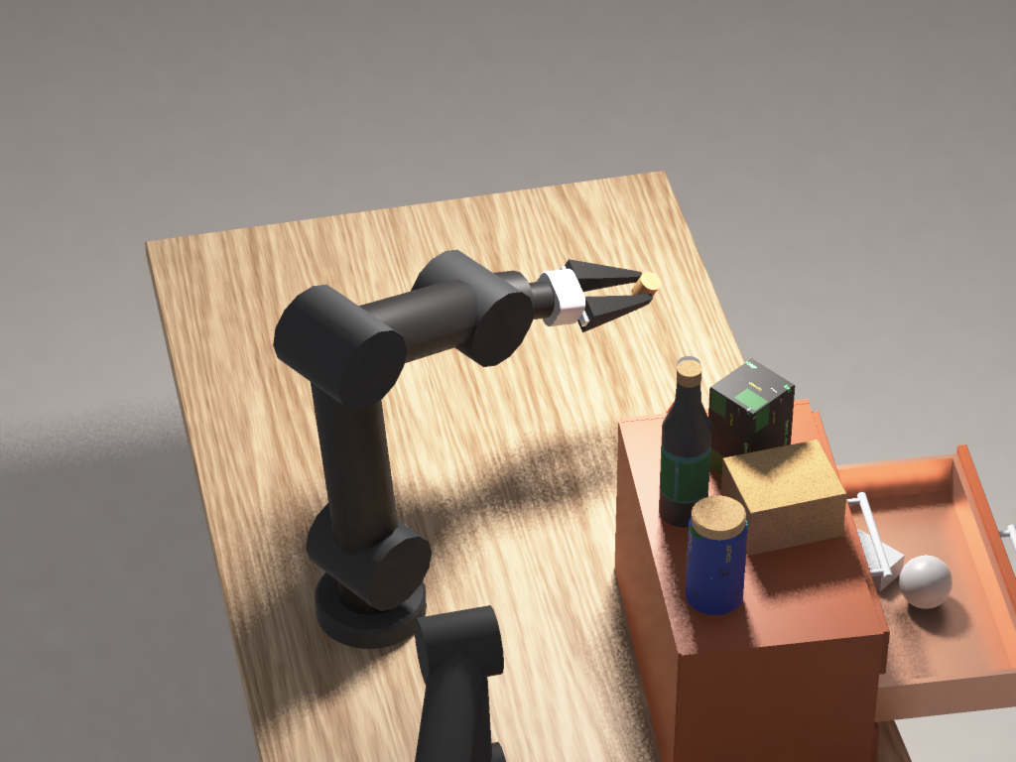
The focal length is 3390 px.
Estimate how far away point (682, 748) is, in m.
4.08
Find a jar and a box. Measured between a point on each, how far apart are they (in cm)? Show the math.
Jar: at (716, 556), depth ~ 394.8 cm
Box: at (786, 495), depth ~ 407.2 cm
Offset across the image ~ 11.3 cm
Depth offset = 407.2 - 394.8 = 12.4 cm
Straight-line distance = sqrt(offset across the image**2 + depth offset**2) = sqrt(11.3**2 + 12.4**2) = 16.8 cm
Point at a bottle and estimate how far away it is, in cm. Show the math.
Location: (685, 448)
Edge pixels: (661, 442), (710, 444)
Apparent span = sqrt((710 - 661)**2 + (444 - 442)**2) = 49 px
Physical span ~ 5.9 cm
Distance from the camera = focal length * physical span / apparent span = 3390 * 5.9 / 49 = 408.2 cm
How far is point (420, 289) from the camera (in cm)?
424.7
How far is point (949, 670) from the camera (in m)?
4.18
